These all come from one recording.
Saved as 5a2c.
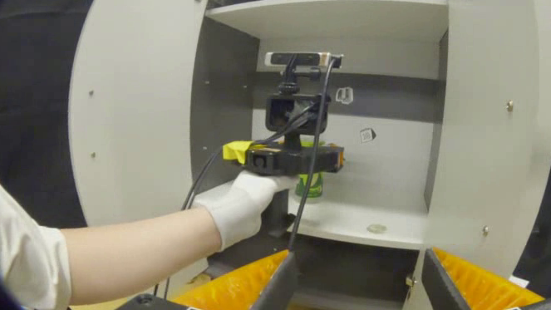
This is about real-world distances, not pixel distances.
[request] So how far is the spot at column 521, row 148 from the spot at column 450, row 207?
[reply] 16.9 cm.
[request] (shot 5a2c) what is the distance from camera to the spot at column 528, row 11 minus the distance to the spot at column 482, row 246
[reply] -5.9 cm.
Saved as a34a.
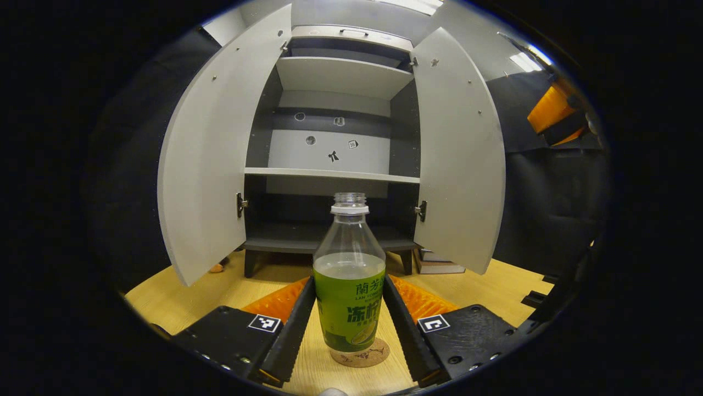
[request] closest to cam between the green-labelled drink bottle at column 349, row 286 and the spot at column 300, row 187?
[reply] The green-labelled drink bottle at column 349, row 286.
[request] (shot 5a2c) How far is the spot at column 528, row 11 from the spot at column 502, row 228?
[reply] 15.3 cm.
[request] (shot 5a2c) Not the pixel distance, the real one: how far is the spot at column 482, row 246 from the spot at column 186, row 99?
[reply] 53.1 cm.
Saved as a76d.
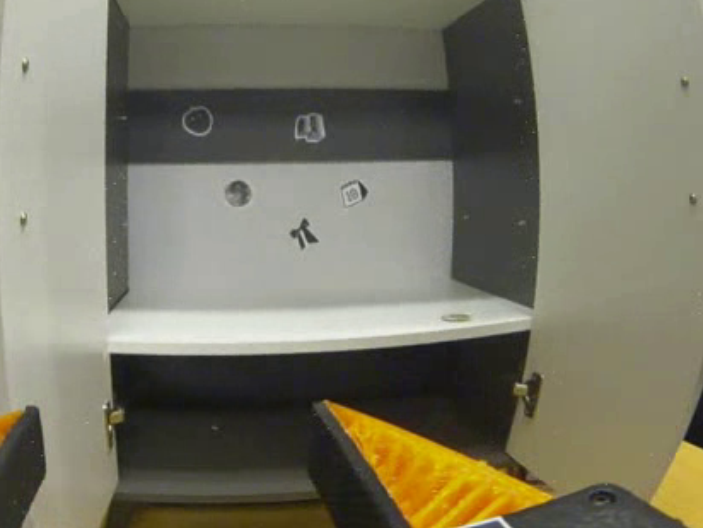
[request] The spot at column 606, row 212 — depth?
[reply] 46.1 cm.
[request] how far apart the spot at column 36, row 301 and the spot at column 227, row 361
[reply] 47.5 cm.
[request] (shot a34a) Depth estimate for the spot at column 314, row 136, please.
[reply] 62.2 cm.
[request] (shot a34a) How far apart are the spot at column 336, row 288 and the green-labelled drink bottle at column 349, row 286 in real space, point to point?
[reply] 0.9 cm.
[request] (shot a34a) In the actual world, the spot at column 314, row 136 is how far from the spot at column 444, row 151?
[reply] 47.3 cm.
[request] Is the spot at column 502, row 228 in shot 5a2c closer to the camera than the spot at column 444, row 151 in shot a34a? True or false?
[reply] True.
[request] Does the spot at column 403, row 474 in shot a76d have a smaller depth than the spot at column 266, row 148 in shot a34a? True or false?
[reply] True.
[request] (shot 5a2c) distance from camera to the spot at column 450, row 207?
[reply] 24.0 cm.
